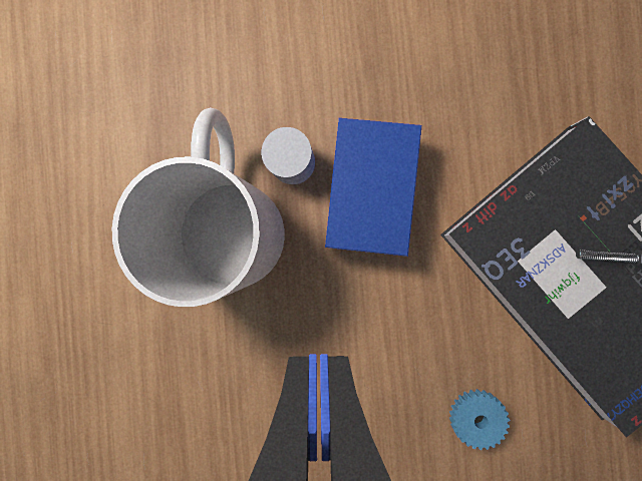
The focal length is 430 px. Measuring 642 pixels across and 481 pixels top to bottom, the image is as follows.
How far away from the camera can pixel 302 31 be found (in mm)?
310

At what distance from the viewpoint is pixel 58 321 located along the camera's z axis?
32.0 centimetres

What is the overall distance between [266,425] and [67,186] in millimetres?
231

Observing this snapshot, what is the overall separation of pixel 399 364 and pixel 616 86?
24.7cm

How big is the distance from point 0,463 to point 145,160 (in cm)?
25.4

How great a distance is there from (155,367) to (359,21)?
294 mm

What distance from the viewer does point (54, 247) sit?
1.051 feet

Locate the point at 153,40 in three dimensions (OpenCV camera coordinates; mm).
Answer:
(-124, -149, 317)

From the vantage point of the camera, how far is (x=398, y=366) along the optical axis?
305 millimetres

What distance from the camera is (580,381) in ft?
0.894

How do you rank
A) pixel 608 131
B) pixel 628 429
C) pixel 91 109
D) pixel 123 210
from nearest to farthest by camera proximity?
pixel 123 210 → pixel 628 429 → pixel 608 131 → pixel 91 109

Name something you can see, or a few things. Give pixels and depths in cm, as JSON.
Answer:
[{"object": "cylinder", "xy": [288, 155], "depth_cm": 27.5}, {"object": "gear", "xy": [485, 428], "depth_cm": 29.2}, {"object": "book", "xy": [550, 274], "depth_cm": 27.4}, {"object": "mug", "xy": [196, 224], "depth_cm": 31.0}, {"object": "bolt", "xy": [612, 257], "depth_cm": 26.5}, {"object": "box", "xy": [373, 186], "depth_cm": 27.3}]

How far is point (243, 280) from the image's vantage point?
0.224 metres

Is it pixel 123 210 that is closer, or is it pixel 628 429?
pixel 123 210

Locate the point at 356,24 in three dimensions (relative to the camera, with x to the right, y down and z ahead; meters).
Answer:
(0.026, -0.156, 0.308)

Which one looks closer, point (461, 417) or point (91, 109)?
point (461, 417)

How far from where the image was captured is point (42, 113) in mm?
321

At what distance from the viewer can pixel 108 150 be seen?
1.044 ft
